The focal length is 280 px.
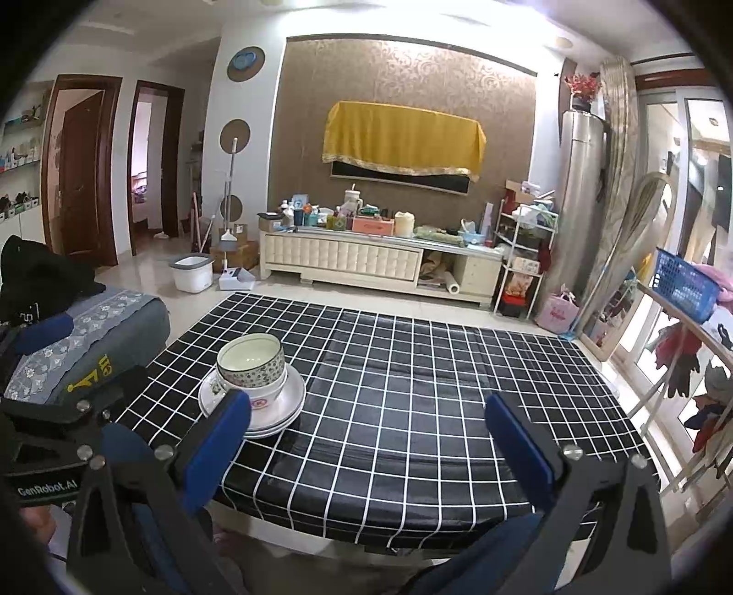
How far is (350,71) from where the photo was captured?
1585 mm

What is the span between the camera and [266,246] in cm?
191.2

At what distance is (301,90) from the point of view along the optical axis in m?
1.678

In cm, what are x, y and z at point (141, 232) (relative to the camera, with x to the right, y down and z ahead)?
(-332.7, -115.7, 301.7)

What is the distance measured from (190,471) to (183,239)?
12.561ft

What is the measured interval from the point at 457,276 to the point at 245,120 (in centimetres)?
217.8

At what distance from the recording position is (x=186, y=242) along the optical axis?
2.832m

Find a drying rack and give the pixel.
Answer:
(677,320)

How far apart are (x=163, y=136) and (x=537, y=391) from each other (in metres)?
4.459

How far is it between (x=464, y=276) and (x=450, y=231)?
1.174ft

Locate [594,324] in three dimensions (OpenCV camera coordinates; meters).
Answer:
(1.839, 0.107, 1.716)

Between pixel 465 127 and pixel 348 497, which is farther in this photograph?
pixel 465 127

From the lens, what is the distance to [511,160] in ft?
5.813

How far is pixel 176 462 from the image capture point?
0.207ft

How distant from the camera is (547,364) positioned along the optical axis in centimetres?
64.7

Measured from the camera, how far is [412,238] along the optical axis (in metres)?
1.836

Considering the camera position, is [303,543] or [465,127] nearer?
[303,543]
